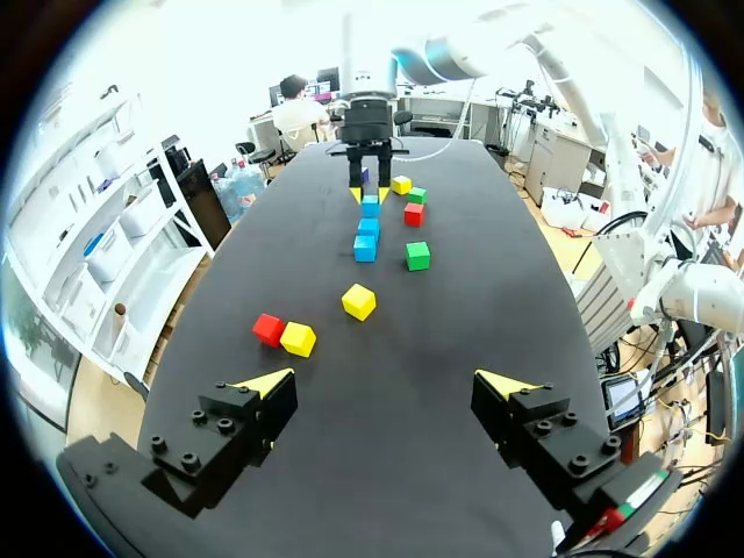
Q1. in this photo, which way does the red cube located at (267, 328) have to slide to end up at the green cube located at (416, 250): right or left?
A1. right

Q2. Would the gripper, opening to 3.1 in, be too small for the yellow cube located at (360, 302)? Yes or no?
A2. no

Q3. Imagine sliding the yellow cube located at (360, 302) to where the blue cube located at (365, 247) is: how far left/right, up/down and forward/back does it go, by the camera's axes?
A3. 0.0 in to the right, then 3.1 in up, then 2.6 in forward

